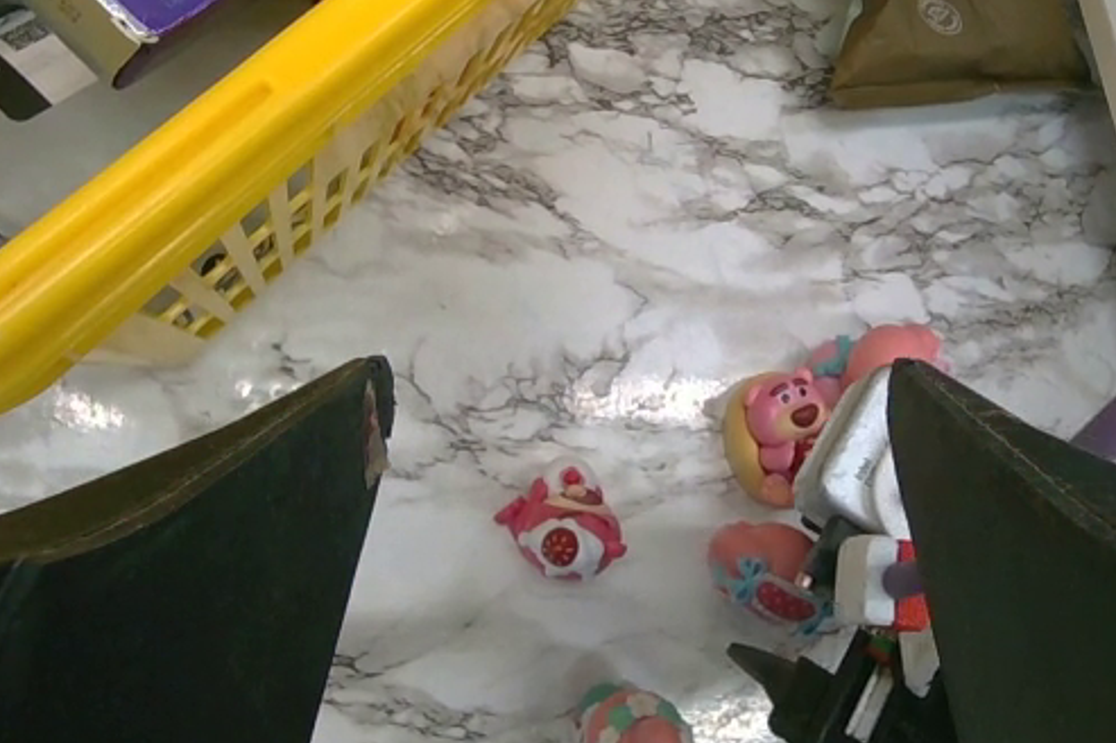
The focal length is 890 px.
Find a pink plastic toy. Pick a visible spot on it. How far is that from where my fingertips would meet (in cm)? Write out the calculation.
Where the fingertips would meet: pixel (635, 381), depth ~ 14.9 cm
Pink plastic toy: pixel (564, 528), depth ~ 31.8 cm
Ahead = object depth - fingertip depth = 31.8 - 14.9 = 16.9 cm
Right of the fingertips ~ -3.3 cm
Down from the fingertips ~ 7.5 cm
Straight-line distance = sqrt(ahead**2 + right**2 + down**2) = sqrt(16.9**2 + (-3.3)**2 + 7.5**2) = 18.8 cm
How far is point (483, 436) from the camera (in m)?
0.374
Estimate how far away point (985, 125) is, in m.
0.516
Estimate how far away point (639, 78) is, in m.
0.444
